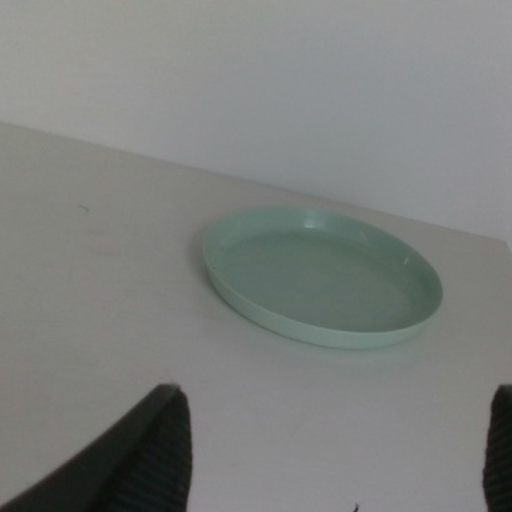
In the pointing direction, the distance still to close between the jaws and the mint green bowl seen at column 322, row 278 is 37.1 cm.
